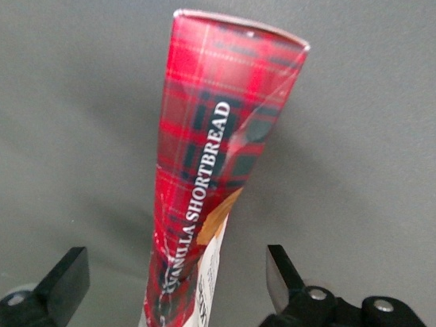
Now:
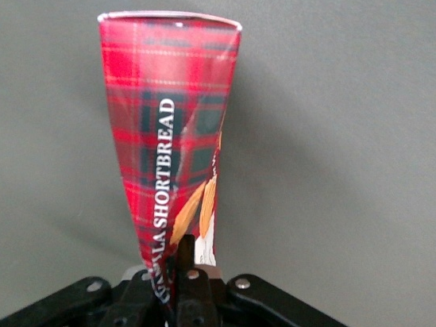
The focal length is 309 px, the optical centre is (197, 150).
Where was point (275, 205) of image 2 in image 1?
[281, 212]
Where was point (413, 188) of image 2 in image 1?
[429, 194]
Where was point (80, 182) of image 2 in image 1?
[71, 189]
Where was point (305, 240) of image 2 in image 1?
[312, 250]
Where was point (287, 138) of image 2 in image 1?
[294, 141]
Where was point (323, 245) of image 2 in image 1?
[332, 255]
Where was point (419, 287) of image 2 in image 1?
[435, 300]
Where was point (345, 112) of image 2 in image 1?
[355, 112]
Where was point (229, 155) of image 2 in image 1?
hidden
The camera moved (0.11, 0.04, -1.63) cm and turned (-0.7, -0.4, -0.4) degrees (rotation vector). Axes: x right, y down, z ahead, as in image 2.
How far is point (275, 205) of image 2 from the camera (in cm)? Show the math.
Same point in image 1: (281, 212)
Lens distortion: small
Corrected for the turn = (281, 212) rotated by (0.7, 0.4, 0.4) degrees = (283, 209)
Shift in x = 283 − 275 = 8 px, too small to triangulate
Depth ≈ 24.5 cm
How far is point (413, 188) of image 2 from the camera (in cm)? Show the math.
Same point in image 1: (429, 194)
Lens distortion: small
Corrected for the turn = (429, 194) rotated by (0.7, 0.4, 0.4) degrees = (432, 192)
Shift in x = 432 − 413 = 19 px
Pixels from centre = 432 − 197 = 235 px
Depth = (focal length × move right − pixels from centre × move ahead) ÷ shift = (309 × 0.11 − 235 × (-1.63)) ÷ 19 = (33.99 − (-383.05)) ÷ 19 = 417.04 ÷ 19 = 21.9 cm
